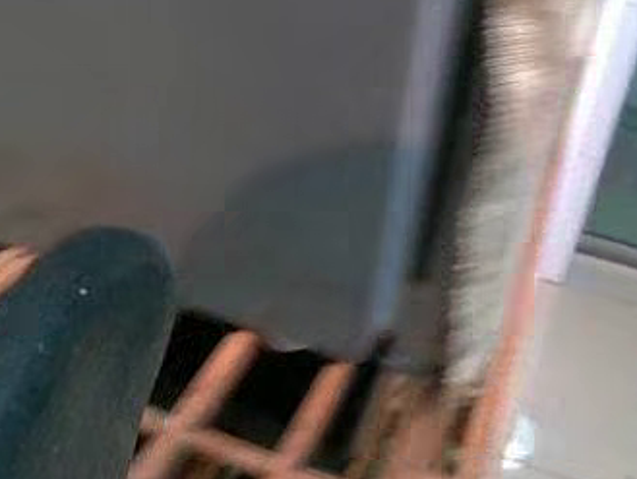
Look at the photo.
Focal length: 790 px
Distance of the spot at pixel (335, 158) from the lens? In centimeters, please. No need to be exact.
30 cm

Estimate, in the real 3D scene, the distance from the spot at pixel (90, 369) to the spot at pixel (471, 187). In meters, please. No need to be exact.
0.22 m

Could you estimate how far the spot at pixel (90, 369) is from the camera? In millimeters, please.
75 mm

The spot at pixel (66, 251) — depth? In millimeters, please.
86 mm

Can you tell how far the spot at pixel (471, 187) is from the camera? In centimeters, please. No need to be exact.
28 cm

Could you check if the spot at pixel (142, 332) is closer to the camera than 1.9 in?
no

